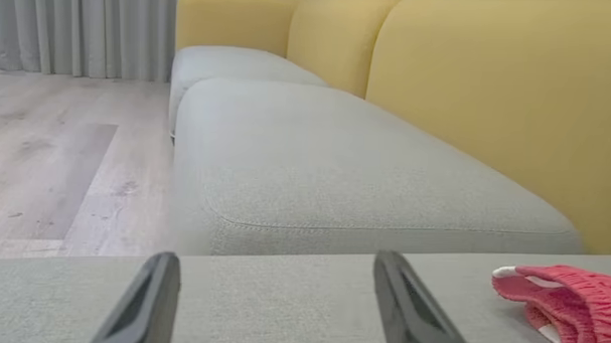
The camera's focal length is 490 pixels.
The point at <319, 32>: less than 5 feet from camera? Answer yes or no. no
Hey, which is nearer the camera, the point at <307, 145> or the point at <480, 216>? point at <480, 216>
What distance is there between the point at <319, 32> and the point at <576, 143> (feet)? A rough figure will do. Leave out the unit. 5
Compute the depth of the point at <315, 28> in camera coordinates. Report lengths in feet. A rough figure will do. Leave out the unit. 7
